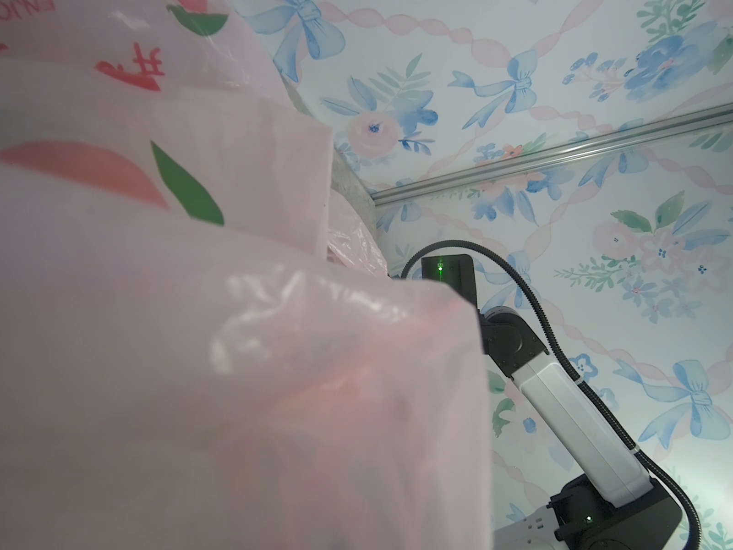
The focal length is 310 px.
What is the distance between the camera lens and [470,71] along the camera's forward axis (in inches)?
22.05

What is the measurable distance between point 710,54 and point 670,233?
12.72 inches

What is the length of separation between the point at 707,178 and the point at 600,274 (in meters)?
0.304

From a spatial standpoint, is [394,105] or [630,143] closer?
[394,105]

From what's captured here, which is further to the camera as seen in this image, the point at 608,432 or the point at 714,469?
the point at 714,469

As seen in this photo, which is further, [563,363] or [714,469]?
[714,469]

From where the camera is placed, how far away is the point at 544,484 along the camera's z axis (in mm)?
653

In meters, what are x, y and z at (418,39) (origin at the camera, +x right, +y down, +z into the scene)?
(0.085, -0.354, 0.500)

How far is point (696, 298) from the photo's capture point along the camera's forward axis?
62.0 centimetres

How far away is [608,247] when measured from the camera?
705mm

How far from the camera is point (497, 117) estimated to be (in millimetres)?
669

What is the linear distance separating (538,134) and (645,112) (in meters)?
0.228

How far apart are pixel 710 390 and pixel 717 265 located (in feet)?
0.824

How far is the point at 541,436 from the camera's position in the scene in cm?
67.3

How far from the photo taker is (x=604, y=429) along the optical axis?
32.6cm

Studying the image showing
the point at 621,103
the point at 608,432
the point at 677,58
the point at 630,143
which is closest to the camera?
the point at 608,432

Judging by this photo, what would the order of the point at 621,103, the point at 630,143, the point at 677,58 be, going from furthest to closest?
the point at 630,143 > the point at 621,103 > the point at 677,58

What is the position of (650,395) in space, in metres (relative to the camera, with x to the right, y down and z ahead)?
(0.607, 0.241, 0.612)

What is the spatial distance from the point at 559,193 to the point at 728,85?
0.347 m

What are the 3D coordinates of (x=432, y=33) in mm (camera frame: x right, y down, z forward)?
(107, -359, 493)

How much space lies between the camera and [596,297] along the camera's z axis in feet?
2.270

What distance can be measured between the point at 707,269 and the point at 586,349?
0.295 meters

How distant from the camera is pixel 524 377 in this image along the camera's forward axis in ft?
1.135
